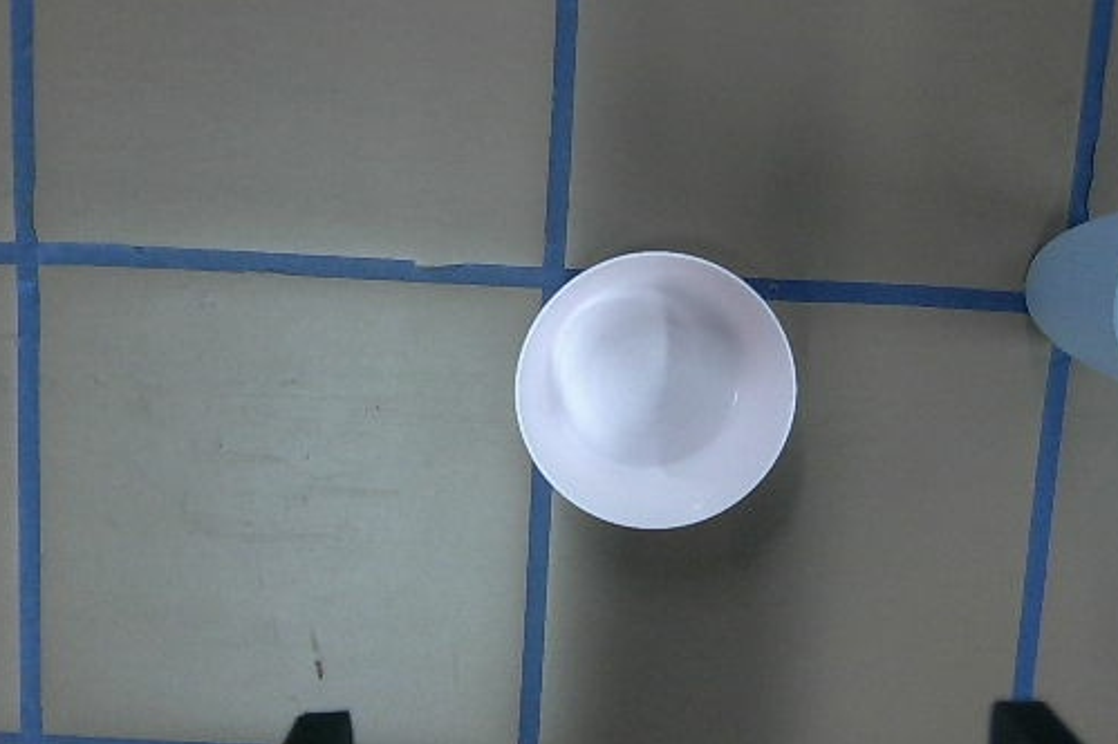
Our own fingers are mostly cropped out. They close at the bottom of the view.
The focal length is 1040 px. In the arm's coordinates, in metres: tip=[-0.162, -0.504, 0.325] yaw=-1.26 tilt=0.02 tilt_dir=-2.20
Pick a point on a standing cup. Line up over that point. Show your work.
Standing cup: pixel (1089, 296)
Spot straight below the gripper: (604, 395)
Error right in the picture ≈ 0.190 m
Error up in the picture ≈ 0.048 m
Picture right, in the arm's axes = (cos(yaw), sin(yaw)) = (cos(-1.26), sin(-1.26)) = (0.306, -0.952)
Picture up, in the arm's axes = (-sin(yaw), cos(yaw)) = (0.952, 0.306)
Move = error right × picture right + error up × picture up = 0.190 × (0.306, -0.952) + 0.048 × (0.952, 0.306) = (0.104, -0.166) m
Target = tip + move = (-0.162, -0.504) + (0.104, -0.166) = (-0.058, -0.670) m
Length of the move = √(0.104² + (-0.166)²) = 0.196 m
Lined up already (within 0.02 m)? 0.196 ≥ 0.02, so no
